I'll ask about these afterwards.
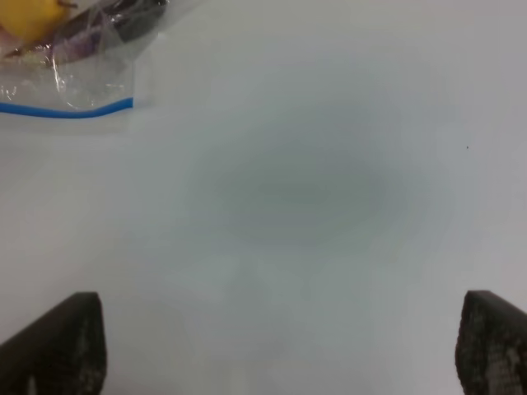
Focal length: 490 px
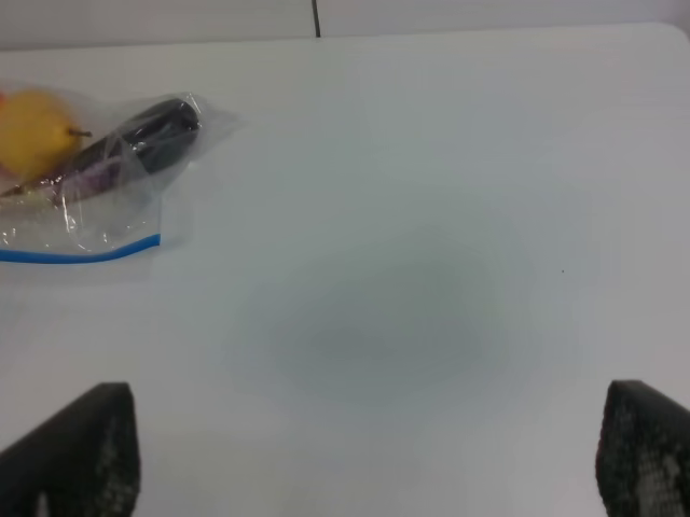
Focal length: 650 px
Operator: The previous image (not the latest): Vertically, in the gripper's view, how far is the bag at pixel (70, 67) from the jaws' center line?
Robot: The gripper-frame vertical offset from the gripper line to the bag at pixel (70, 67) comes out to 9 mm up.
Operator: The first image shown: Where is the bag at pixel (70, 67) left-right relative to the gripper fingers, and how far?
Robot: Seen from the wrist camera, the bag at pixel (70, 67) is offset from the fingertips by 188 mm left.
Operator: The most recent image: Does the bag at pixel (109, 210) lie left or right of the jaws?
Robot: For alignment with the bag at pixel (109, 210), the direction of travel is left.
